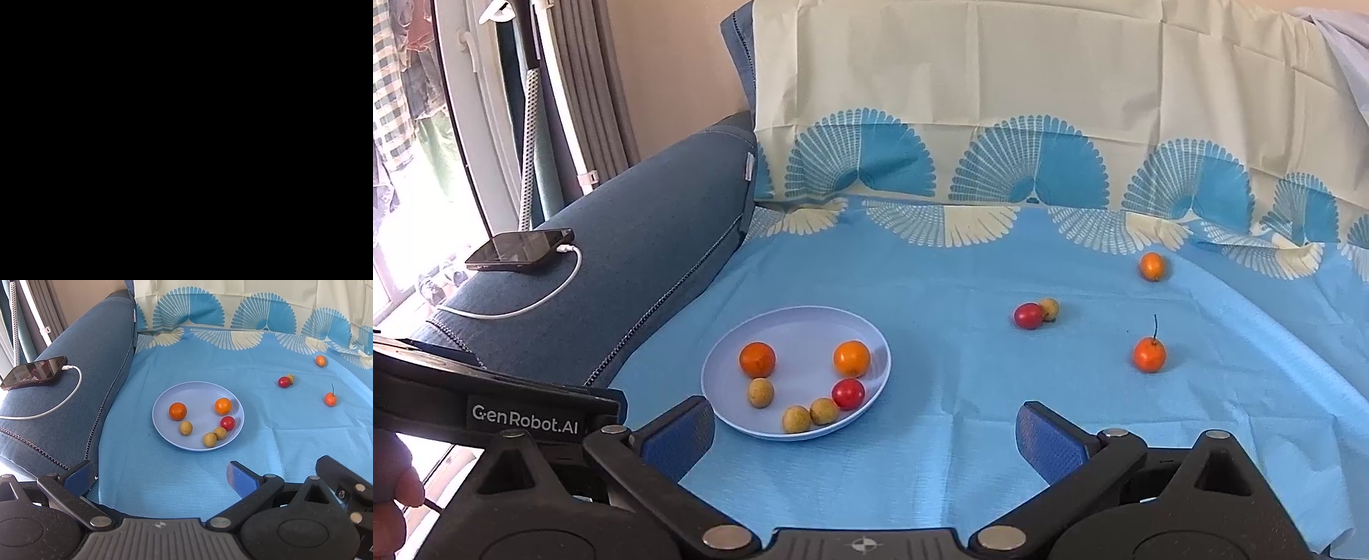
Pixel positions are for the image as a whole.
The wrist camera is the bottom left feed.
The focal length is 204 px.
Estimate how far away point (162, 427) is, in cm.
42.5
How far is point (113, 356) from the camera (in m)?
0.51
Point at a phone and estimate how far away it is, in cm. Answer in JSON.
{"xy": [34, 372], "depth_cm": 34.7}
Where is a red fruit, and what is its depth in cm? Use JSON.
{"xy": [283, 382], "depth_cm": 47.1}
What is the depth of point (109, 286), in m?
0.81
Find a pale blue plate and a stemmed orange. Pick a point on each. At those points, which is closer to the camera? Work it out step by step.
Pale blue plate: pixel (168, 397), depth ≈ 47.9 cm
Stemmed orange: pixel (330, 399), depth ≈ 40.1 cm
Compare the depths: 40.1 < 47.9
Answer: stemmed orange
